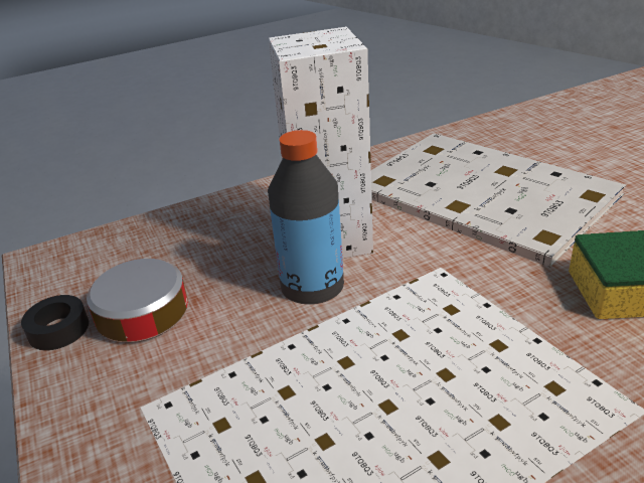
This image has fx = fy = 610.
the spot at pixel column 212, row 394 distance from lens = 468 millimetres.
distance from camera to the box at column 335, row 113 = 522 millimetres.
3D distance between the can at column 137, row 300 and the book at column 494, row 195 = 385 millimetres.
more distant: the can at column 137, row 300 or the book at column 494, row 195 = The book.
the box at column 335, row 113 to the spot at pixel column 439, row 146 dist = 284 millimetres.
